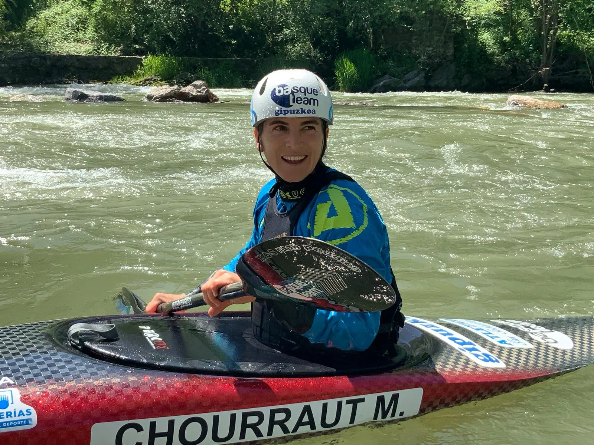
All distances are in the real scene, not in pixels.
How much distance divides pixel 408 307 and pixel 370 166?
3.99 meters

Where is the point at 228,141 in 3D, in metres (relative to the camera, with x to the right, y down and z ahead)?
(-1.04, -1.23, 9.30)

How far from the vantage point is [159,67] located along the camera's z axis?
2136 cm

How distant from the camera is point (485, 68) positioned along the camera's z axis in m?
22.6

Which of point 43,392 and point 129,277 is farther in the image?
point 129,277

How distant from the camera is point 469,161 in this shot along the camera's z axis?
310 inches

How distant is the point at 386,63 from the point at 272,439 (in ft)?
72.8

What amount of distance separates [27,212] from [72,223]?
609 mm

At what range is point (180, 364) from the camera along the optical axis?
2.09m

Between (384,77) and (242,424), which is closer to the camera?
(242,424)

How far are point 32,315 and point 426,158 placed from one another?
18.6 feet

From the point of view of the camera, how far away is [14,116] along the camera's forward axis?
1141 cm

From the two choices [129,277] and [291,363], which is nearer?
[291,363]

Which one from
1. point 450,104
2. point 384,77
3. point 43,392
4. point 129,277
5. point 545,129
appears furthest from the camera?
point 384,77

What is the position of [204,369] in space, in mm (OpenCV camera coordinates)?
(-314, 497, 2084)

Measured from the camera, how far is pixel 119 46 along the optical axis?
2458 cm

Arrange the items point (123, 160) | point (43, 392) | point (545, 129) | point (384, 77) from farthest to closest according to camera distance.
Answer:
1. point (384, 77)
2. point (545, 129)
3. point (123, 160)
4. point (43, 392)

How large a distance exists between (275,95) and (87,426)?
1215mm

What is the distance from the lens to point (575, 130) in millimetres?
10328

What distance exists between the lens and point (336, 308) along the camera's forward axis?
1.96 metres

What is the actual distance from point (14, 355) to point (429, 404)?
149 centimetres

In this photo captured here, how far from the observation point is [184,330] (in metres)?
2.39

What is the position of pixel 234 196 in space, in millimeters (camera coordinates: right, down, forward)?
(-632, -266, 6250)
